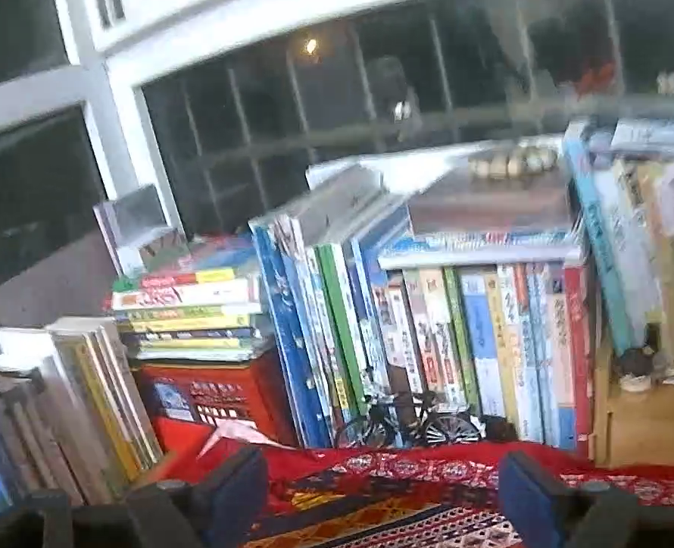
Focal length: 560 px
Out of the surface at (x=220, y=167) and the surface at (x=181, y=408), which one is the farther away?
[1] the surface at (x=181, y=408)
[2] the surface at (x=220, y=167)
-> 2
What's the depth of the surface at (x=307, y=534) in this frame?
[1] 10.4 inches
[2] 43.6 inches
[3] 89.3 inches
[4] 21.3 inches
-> 4
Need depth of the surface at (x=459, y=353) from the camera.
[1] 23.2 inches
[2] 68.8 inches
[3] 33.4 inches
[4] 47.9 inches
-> 1
